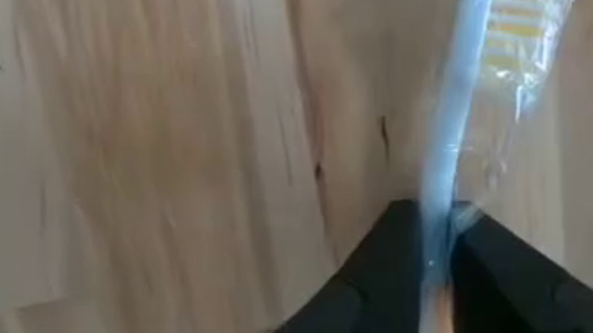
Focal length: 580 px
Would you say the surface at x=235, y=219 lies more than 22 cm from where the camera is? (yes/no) no
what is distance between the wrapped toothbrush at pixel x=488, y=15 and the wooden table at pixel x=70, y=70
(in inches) 2.4
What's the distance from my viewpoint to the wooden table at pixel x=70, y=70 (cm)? 8.7
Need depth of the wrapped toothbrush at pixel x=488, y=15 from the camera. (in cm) 8.2
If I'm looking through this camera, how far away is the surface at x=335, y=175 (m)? 0.091
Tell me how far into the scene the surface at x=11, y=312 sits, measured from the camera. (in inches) 4.0
